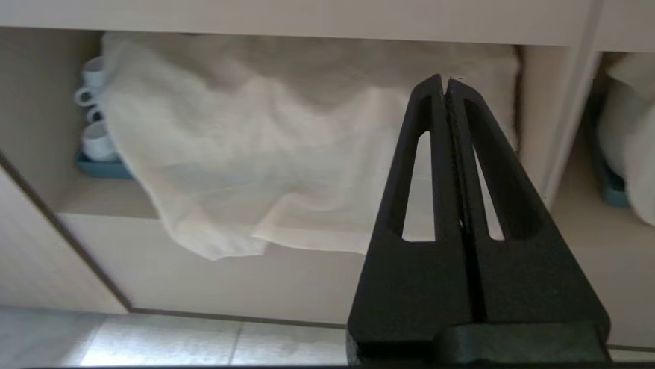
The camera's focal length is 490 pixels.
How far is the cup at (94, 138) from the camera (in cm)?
87.9
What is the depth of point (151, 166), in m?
0.823
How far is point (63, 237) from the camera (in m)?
0.872
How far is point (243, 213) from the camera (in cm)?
83.6
